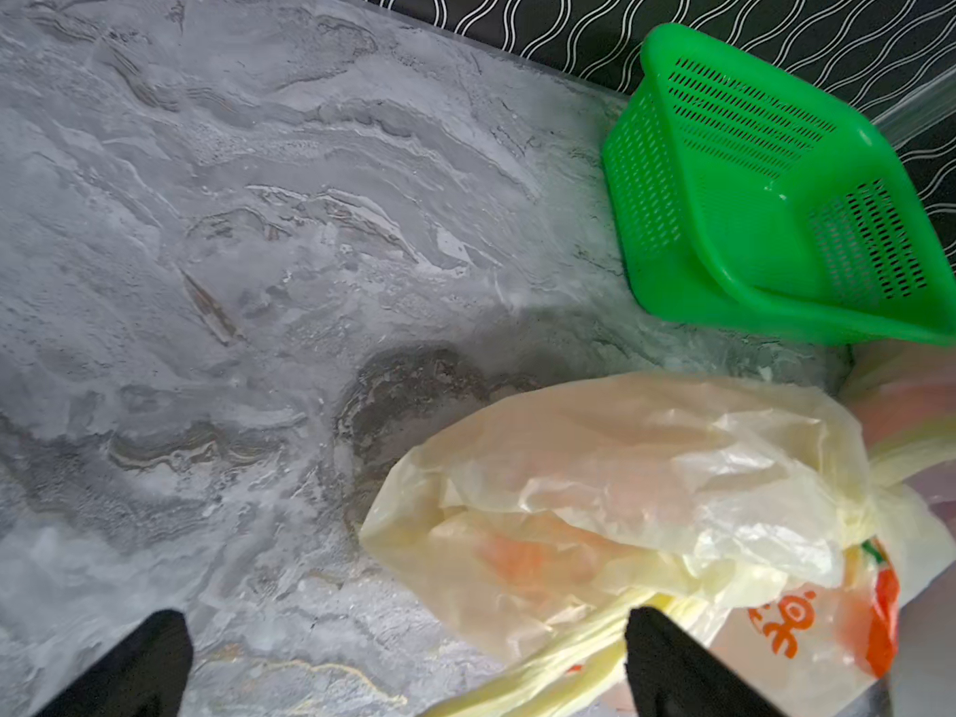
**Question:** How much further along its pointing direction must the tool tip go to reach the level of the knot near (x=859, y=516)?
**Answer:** 66 mm.

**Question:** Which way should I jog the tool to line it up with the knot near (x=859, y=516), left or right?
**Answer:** Right.

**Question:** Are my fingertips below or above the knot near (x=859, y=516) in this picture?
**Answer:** Below.

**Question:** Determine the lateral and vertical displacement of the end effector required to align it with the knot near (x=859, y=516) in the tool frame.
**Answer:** Right: 164 mm, then down: 29 mm.

